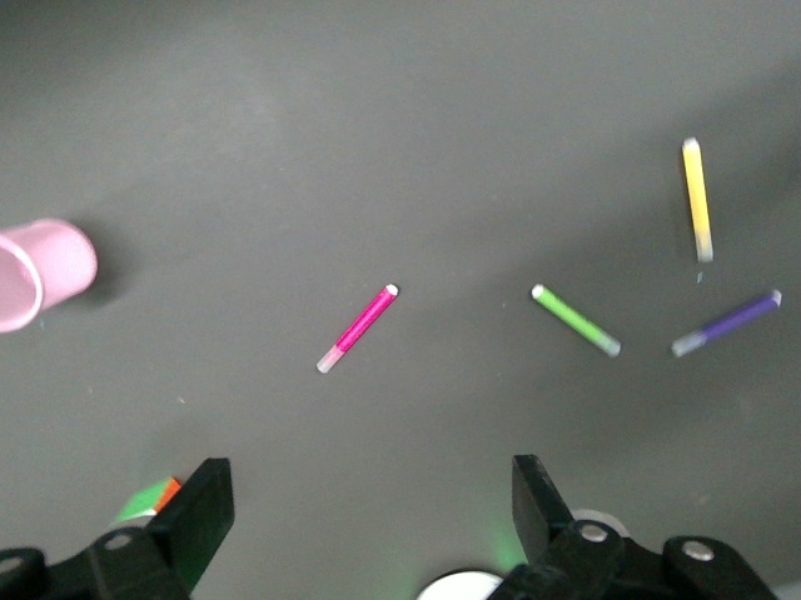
Input: Which side of the pink marker at (388,294), left or right in the image, would need padding to protect it from a sideways knock against the pink cup at (48,259)?
Output: left
Input: Scanning the picture left to right like English text, which would you reach first, the pink marker at (388,294) or the pink cup at (48,259)?
Output: the pink cup
